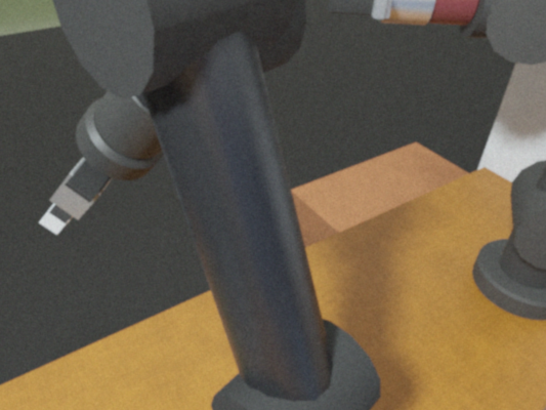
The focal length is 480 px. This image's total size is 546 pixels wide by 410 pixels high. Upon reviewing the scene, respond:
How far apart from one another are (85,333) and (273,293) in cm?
155.8

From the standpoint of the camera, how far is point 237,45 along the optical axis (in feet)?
0.734

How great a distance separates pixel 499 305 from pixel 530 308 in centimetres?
3.8

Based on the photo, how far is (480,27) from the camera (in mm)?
538

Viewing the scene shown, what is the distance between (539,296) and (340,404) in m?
0.450

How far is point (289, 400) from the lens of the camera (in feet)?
0.990

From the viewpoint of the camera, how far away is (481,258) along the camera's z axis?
0.697 m

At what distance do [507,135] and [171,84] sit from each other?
823mm

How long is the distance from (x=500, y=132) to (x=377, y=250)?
36.1cm

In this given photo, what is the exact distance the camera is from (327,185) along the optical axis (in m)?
1.712

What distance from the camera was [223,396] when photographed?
31.3cm

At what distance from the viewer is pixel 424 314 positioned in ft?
2.160

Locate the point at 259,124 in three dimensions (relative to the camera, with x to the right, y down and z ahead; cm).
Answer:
(-0.7, -4.1, 24.1)

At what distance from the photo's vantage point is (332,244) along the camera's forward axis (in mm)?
760

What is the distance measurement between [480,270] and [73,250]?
5.539 ft

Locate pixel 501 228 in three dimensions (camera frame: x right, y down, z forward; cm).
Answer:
(38.0, 3.8, 80.7)

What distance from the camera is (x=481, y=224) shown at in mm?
811

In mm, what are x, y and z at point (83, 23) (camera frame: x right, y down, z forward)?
(-89, -85, 218)
